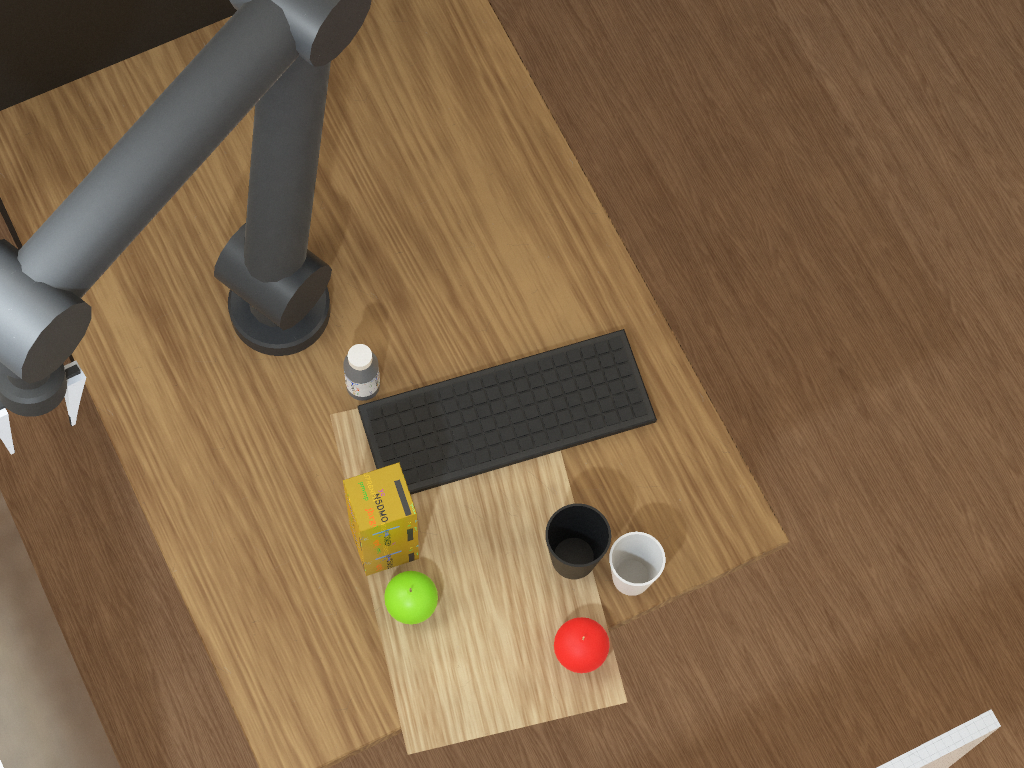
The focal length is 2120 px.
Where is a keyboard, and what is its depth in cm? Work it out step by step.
Location: (509, 412)
Edge pixels: (372, 453), (640, 374)
Apparent size = √((640 − 372)² + (453 − 374)²) = 279 px
True size ≈ 35.8 cm
Distance = focal length × true size ÷ apparent size = 2120 × 35.8 ÷ 279 = 272.0 cm
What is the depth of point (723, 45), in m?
3.937
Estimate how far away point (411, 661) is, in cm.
258.7
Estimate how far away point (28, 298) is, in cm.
204.9
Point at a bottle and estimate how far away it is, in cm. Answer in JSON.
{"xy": [361, 373], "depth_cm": 262.4}
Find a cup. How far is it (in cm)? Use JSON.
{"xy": [577, 539], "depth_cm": 264.2}
